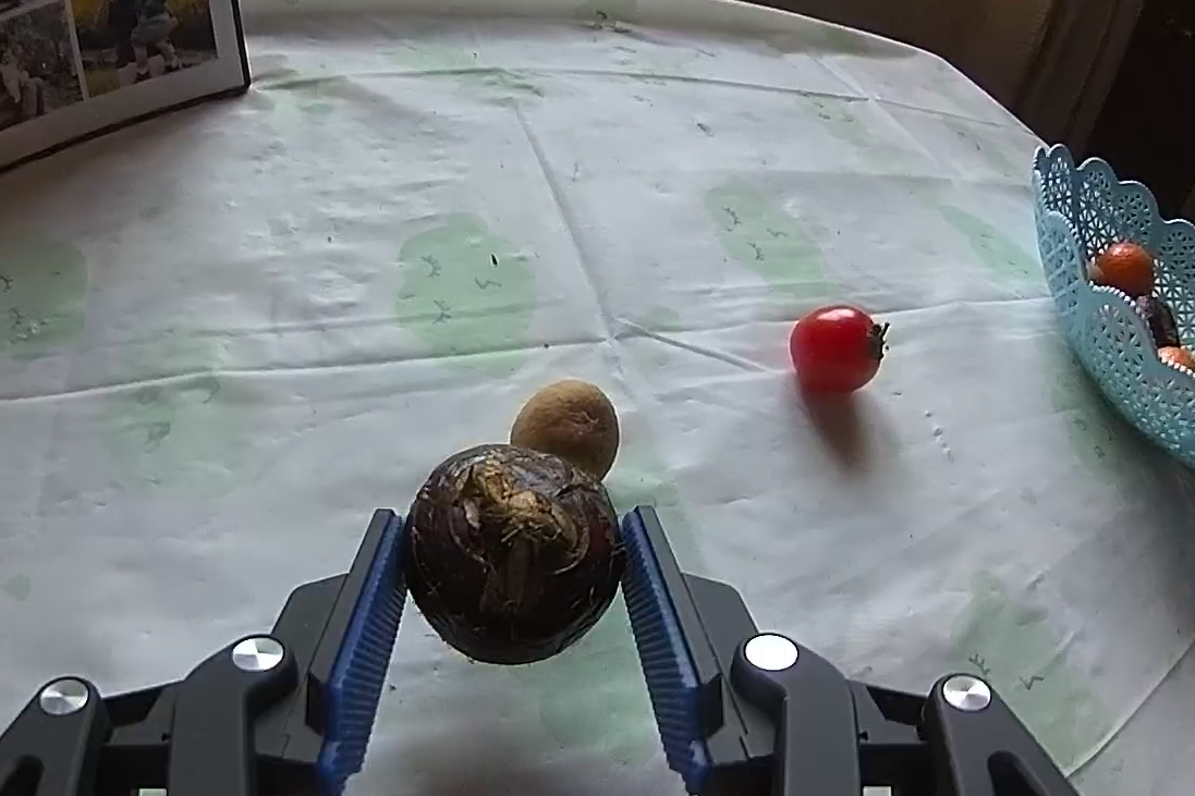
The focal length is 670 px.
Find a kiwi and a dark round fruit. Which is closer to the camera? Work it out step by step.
Kiwi: pixel (571, 424), depth ≈ 15.2 cm
Dark round fruit: pixel (513, 567), depth ≈ 10.0 cm
Compare the depths: 10.0 < 15.2
Closer: dark round fruit
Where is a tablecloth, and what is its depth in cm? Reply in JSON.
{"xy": [304, 246], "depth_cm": 21.9}
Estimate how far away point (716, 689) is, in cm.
7.1
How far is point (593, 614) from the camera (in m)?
0.106
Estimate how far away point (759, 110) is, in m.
0.334
